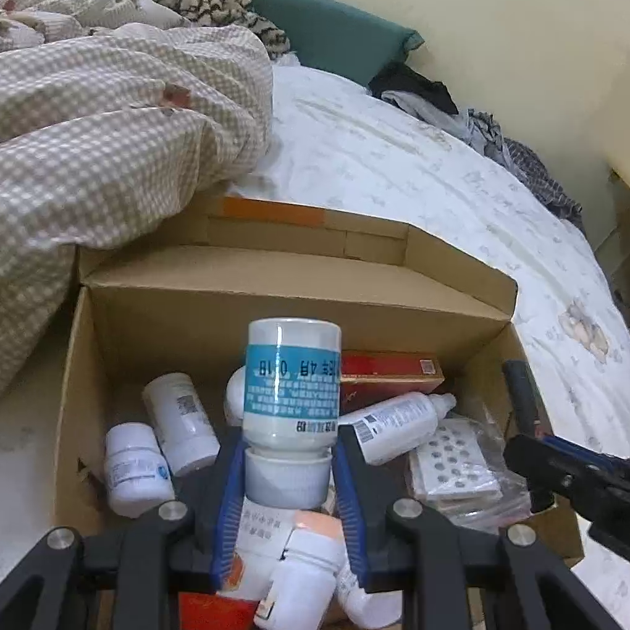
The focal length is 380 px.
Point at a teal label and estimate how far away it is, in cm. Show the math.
Location: (289, 380)
Edges: (246, 386), (338, 390)
Size in the image = sqrt((338 - 246)^2 + (390 - 386)^2) = 92 px
True size: about 2.8 cm
Depth = focal length * true size / size in the image = 380 * 2.8 / 92 = 11.6 cm
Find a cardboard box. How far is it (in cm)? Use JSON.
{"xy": [172, 302], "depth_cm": 19.0}
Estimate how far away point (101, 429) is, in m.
0.201
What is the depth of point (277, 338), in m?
0.114
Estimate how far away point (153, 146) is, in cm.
19.0
